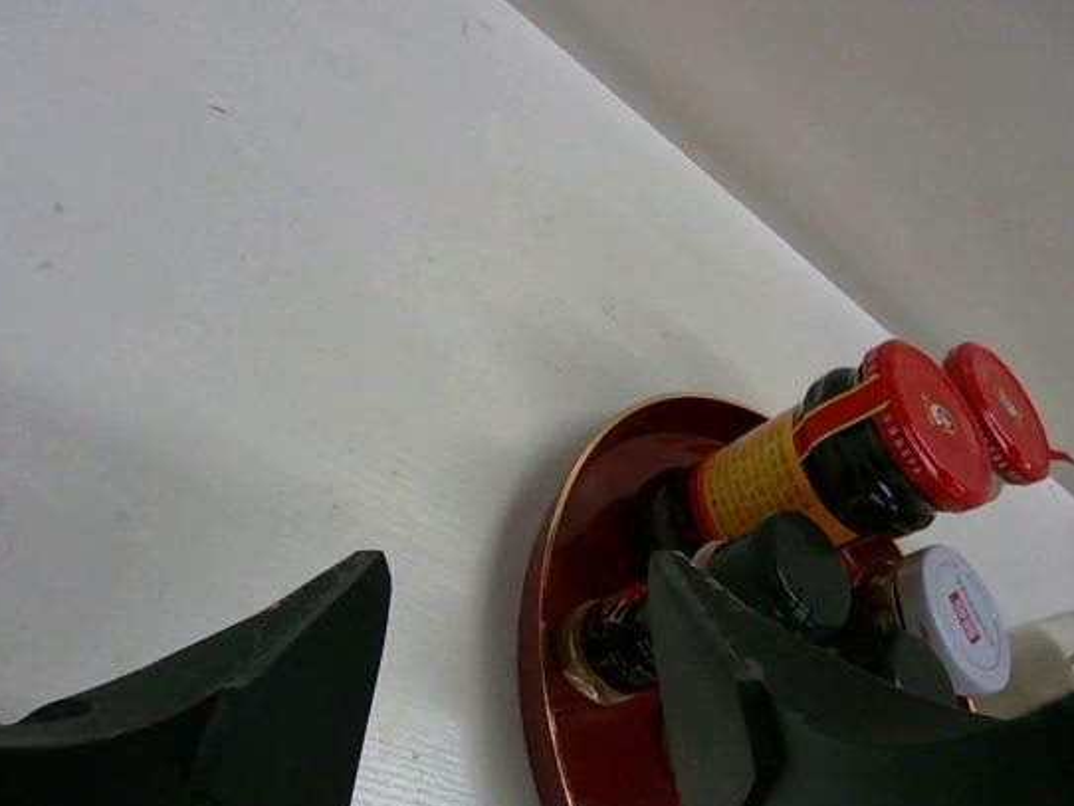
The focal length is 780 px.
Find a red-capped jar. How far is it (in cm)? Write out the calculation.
Location: (1011, 422)
Opposite edges: (953, 348), (1043, 478)
Size in the image = √((1043 − 953)² + (478 − 348)²) = 158 px
Actual size ≈ 6.4 cm
Depth = focal length × actual size / size in the image = 780 × 6.4 / 158 = 31.6 cm
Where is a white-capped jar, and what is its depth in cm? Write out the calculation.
Location: (926, 595)
Opposite edges: (880, 568), (1012, 660)
Size in the image = √((1012 − 880)² + (660 − 568)²) = 161 px
Actual size ≈ 6.6 cm
Depth = focal length × actual size / size in the image = 780 × 6.6 / 161 = 32.0 cm
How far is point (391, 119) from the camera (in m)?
0.37
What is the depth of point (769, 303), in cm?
54.3
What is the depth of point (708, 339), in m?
0.47
